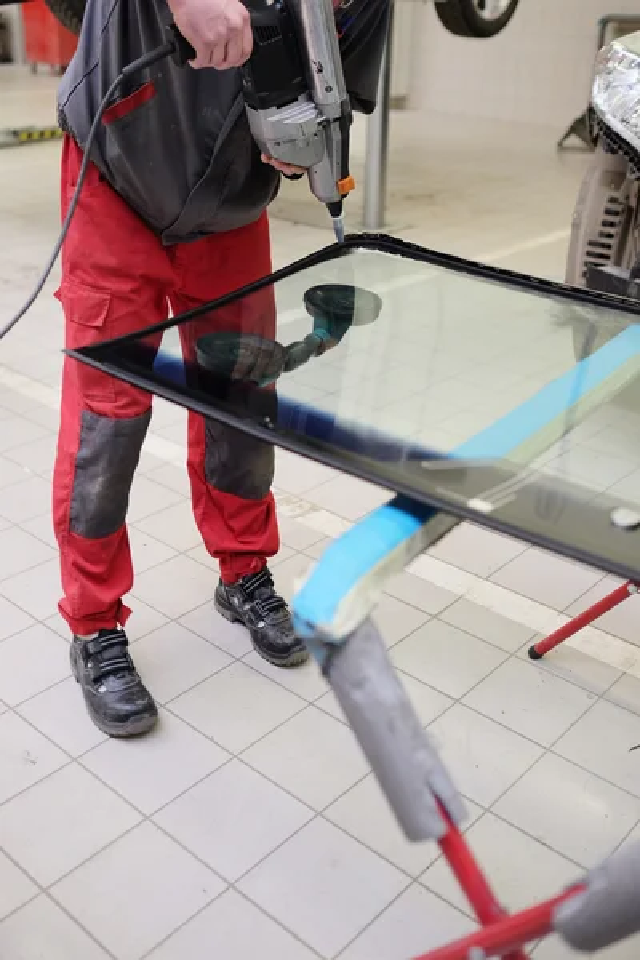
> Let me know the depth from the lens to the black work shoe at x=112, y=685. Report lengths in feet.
11
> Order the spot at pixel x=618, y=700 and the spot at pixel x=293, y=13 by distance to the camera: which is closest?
spot at pixel x=293, y=13
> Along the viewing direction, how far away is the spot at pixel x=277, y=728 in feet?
11
